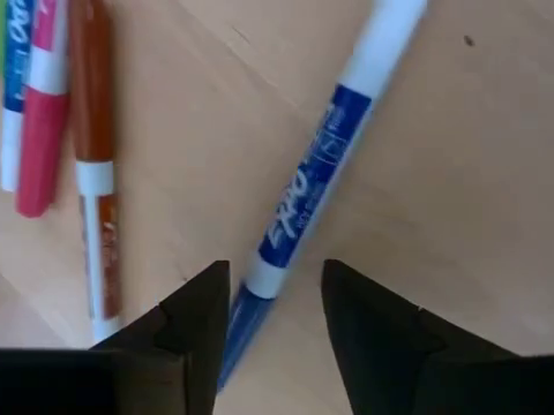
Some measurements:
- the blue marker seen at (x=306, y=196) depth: 0.099 meters
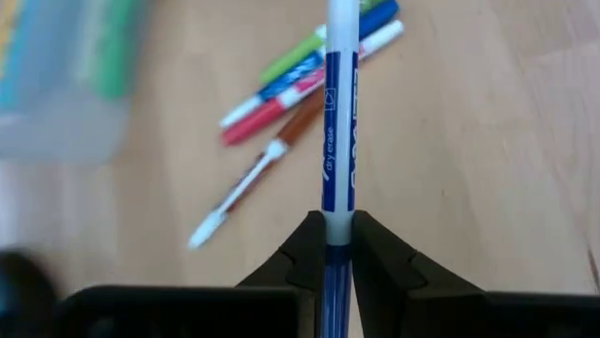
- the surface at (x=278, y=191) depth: 0.220 meters
